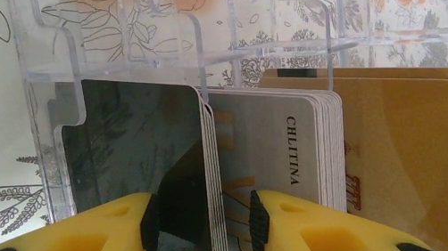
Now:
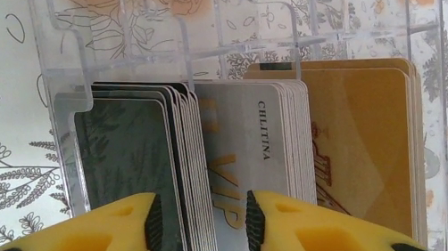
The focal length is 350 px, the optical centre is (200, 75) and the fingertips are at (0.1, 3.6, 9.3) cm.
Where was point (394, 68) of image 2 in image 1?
[444, 79]
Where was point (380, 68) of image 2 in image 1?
[427, 79]
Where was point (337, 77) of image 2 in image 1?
[374, 88]
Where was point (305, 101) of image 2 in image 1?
[339, 115]
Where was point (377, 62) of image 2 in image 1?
[423, 72]
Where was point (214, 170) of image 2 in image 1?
[229, 194]
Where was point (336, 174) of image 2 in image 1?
[366, 197]
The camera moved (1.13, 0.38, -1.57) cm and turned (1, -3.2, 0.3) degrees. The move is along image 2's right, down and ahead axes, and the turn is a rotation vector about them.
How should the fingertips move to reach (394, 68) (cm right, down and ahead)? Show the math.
Match in image 1: (444, 79)
Lens distortion: small
Without the rotation = (444, 79) rotated by (-1, 3.2, -0.3) degrees = (474, 84)
Disparity in x = 474 - 394 = 80 px
Pixels from centre = 474 - 200 = 274 px
Depth = (focal length * move right - pixels from centre * move ahead) / disparity = (350 * 1.13 - 274 * (-1.57)) / 80 = (395.5 - (-430.18)) / 80 = 825.68 / 80 = 10.3 cm
Right of the camera = (x - centre x) * depth / focal length = (394 - 200) * 10.3 / 350 = 5.7 cm
Down from the camera = (y - centre y) * depth / focal length = (68 - 75) * 10.3 / 350 = -0.2 cm
From the fingertips = (right, down, depth) - fingertips = (5.7, -0.2, 10.3) - (0.1, 3.6, 9.3) = (5.6, -3.8, 1.0) cm
Between the fingers? no
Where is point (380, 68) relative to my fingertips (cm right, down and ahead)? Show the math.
Match in image 1: (427, 79)
Lens distortion: small
Without the rotation = (427, 79) rotated by (-1, 3.2, -0.3) degrees = (456, 84)
Disparity in x = 456 - 380 = 76 px
Pixels from centre = 456 - 200 = 256 px
Depth = (focal length * move right - pixels from centre * move ahead) / disparity = (350 * 1.13 - 256 * (-1.57)) / 76 = (395.5 - (-401.92)) / 76 = 797.42 / 76 = 10.5 cm
Right of the camera = (x - centre x) * depth / focal length = (380 - 200) * 10.5 / 350 = 5.4 cm
Down from the camera = (y - centre y) * depth / focal length = (68 - 75) * 10.5 / 350 = -0.2 cm
From the fingertips = (right, down, depth) - fingertips = (5.4, -0.2, 10.5) - (0.1, 3.6, 9.3) = (5.3, -3.8, 1.2) cm
Between the fingers? no
